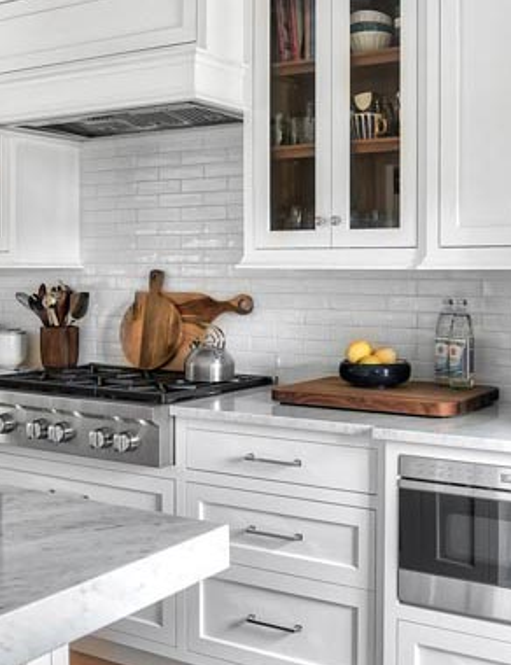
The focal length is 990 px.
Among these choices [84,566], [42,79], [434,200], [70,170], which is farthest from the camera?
[70,170]

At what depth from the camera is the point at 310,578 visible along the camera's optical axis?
291 centimetres

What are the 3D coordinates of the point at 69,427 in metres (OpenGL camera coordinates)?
(-0.63, -0.33, -3.38)

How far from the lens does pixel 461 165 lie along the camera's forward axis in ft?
9.54

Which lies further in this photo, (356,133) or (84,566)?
(356,133)

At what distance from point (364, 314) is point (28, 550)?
241cm

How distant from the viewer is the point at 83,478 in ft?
11.2

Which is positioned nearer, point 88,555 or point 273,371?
point 88,555

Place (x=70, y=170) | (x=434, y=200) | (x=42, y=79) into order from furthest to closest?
(x=70, y=170) > (x=42, y=79) > (x=434, y=200)

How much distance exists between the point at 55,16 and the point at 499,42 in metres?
1.60

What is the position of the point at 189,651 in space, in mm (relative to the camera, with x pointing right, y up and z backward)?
(-216, -1049, -3191)

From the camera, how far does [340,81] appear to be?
10.4ft

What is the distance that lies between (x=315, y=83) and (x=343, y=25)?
191mm

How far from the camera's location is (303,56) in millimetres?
3283

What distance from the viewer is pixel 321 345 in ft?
11.8

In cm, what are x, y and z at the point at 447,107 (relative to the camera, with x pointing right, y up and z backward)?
(56, 64, -292)

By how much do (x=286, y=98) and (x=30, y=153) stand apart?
1.25m

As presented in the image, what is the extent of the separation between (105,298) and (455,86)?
184 centimetres

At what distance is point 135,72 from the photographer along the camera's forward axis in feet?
10.9

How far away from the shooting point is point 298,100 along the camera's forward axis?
10.8ft

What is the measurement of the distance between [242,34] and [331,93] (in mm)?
410

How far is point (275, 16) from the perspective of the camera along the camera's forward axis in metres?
3.34

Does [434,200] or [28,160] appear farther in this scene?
[28,160]
